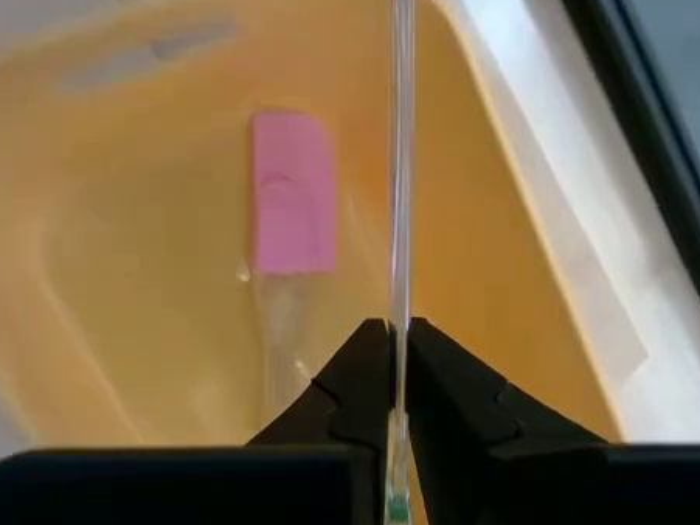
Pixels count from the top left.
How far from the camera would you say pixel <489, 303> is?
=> Roughly 220 millimeters
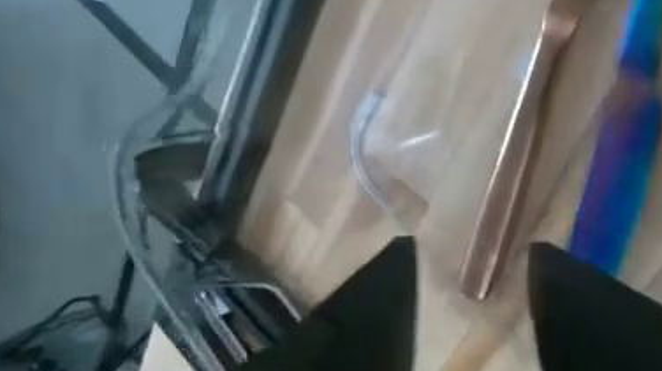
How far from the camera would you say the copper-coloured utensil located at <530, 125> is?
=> Roughly 205 millimeters
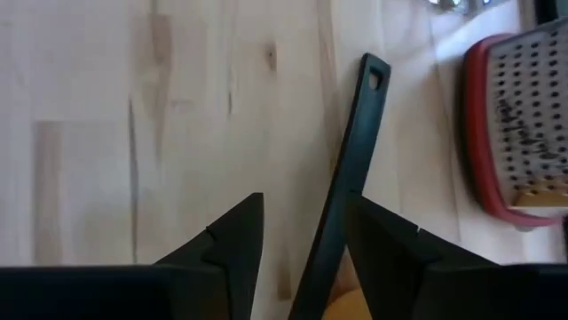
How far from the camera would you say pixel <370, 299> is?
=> Roughly 82 millimeters
